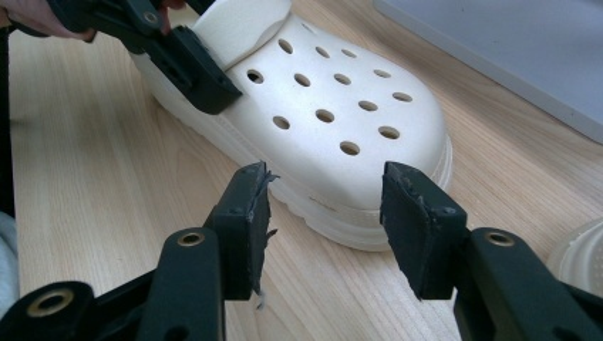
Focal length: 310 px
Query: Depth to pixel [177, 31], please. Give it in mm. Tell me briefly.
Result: Measured from the camera, pixel [177, 31] is 129 millimeters away.
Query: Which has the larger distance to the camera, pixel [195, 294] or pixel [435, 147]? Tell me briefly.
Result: Given pixel [195, 294] and pixel [435, 147], the farther one from the lens is pixel [435, 147].
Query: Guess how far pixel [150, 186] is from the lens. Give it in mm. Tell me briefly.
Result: Pixel [150, 186] is at a depth of 222 millimeters.
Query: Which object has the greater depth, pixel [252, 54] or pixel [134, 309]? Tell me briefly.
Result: Between pixel [134, 309] and pixel [252, 54], the one that lies farther from the camera is pixel [252, 54].
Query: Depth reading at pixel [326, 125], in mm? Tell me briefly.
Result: Along the camera's viewing axis, pixel [326, 125] is 140 millimeters out.
